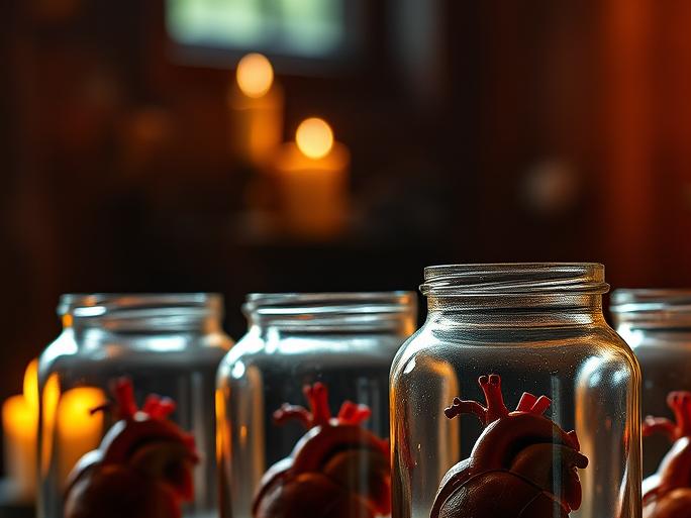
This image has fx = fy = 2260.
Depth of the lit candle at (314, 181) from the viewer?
Approx. 2.12 m.
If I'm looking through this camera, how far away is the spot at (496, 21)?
Approx. 2.45 m.
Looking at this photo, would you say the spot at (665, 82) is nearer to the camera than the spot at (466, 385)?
No.
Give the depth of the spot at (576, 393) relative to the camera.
Approx. 0.86 m.
